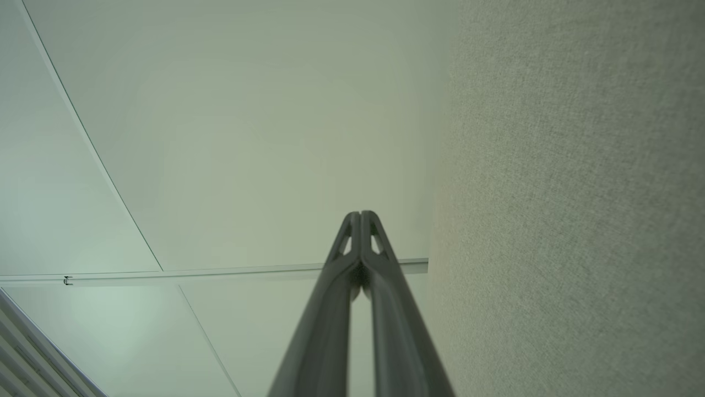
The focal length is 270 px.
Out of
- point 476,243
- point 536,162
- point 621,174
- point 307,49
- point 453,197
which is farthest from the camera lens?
point 307,49

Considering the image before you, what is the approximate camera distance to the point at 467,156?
0.856 feet

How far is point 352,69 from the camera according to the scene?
1.998 feet

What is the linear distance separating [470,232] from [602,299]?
0.133 m

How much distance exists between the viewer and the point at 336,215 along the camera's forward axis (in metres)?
0.808

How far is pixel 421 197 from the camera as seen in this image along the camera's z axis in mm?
781

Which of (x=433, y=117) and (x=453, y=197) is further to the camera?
(x=433, y=117)

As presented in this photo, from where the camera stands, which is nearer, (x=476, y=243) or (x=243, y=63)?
(x=476, y=243)

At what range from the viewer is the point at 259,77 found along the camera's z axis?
0.616 meters

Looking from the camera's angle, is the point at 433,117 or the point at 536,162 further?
the point at 433,117

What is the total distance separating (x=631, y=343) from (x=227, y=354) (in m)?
1.284

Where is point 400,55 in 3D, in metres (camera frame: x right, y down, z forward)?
(0.104, -0.311, 0.595)

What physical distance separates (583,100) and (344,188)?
0.647 m

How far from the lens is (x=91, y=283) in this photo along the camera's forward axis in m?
0.892

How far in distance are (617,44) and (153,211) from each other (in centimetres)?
96.6

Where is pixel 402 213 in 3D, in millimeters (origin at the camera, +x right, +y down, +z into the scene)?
(148, 48, 808)

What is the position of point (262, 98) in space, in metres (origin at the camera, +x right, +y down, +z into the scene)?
(-0.211, -0.232, 0.640)

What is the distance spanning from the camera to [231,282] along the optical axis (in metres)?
0.925

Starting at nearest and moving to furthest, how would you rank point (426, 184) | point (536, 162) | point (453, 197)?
point (536, 162), point (453, 197), point (426, 184)

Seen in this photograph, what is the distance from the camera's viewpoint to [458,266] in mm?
292

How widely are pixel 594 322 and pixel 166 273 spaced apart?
107.3 cm

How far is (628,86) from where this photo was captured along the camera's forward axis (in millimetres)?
113

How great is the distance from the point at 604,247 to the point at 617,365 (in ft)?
0.176
